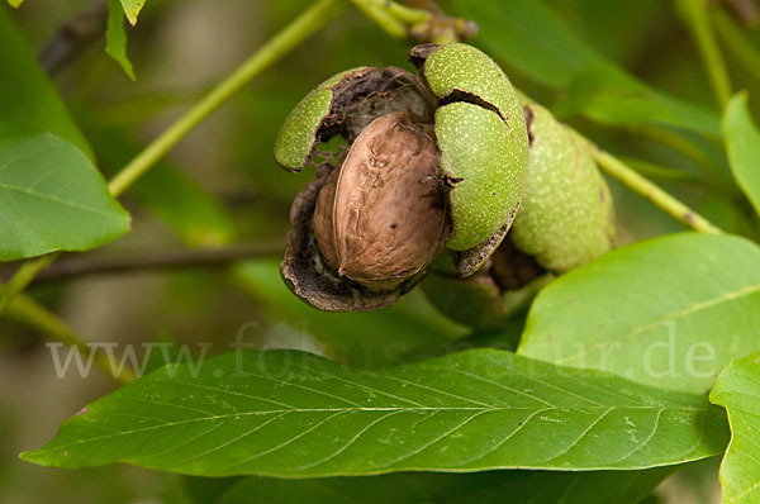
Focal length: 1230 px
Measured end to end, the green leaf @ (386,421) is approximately 14.4 cm.
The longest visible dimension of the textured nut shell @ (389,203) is 3.8 cm.
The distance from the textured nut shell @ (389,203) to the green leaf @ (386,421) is 4.9 cm.
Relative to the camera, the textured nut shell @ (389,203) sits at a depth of 26.8 cm.
